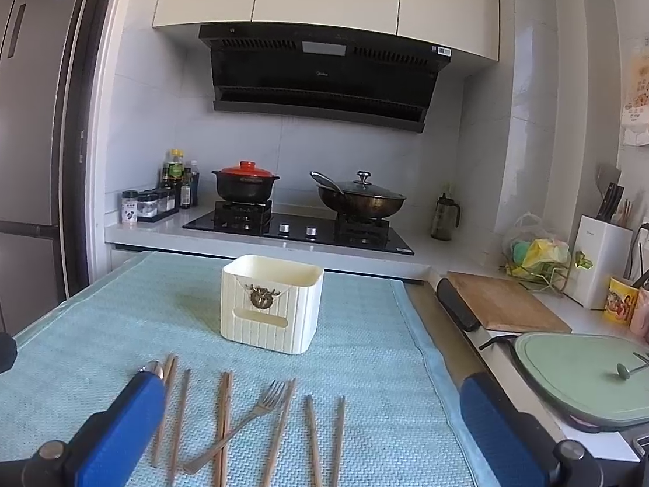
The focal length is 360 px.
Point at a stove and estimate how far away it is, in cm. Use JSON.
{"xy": [253, 219], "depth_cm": 123.3}
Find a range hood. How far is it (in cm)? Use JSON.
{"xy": [292, 69], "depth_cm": 121.4}
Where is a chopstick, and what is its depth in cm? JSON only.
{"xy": [282, 420], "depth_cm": 42.2}
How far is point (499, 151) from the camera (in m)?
1.02
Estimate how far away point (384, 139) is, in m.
1.44
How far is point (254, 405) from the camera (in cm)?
45.4
